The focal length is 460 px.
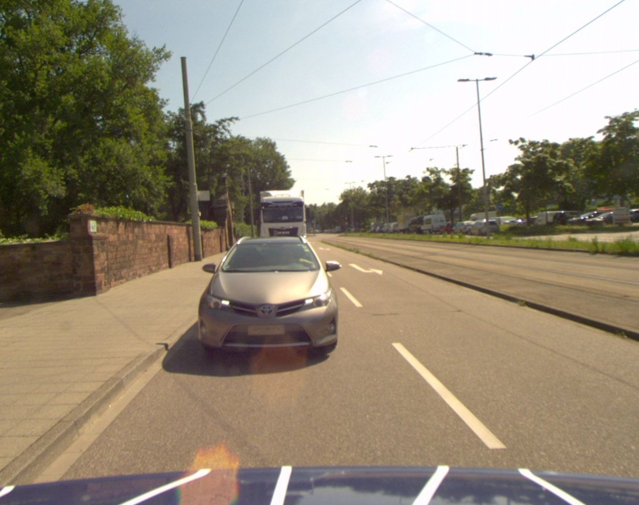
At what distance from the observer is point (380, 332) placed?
756 centimetres

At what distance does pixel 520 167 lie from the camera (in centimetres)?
4594

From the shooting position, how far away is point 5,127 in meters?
23.4

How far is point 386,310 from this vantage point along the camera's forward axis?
375 inches

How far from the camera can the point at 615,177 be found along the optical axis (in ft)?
136

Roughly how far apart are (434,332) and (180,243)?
15986mm

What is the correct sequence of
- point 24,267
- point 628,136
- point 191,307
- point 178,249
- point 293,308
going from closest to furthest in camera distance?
point 293,308 → point 191,307 → point 24,267 → point 178,249 → point 628,136

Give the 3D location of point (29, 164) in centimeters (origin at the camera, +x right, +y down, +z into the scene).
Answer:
(-1383, -418, 2084)

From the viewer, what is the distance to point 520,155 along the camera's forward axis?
46.3 m

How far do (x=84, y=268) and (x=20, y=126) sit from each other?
719 inches

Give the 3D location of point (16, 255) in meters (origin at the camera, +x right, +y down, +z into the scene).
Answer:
(-7.84, 0.09, 11.36)

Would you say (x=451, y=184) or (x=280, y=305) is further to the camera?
(x=451, y=184)

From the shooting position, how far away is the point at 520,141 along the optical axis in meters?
45.9

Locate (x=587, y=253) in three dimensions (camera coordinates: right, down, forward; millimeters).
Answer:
(9899, 2, 18083)

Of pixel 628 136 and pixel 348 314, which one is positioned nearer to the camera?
pixel 348 314

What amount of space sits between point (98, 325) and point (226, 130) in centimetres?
3106

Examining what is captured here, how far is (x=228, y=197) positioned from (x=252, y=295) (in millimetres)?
33074

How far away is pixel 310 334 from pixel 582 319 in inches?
189

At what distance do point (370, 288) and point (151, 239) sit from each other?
8.67 metres

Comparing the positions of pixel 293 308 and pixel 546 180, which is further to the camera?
pixel 546 180

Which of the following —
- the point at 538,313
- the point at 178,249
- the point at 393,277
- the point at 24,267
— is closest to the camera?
the point at 538,313

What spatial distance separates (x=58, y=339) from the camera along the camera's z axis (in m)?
7.17

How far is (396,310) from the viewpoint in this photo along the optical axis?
373 inches
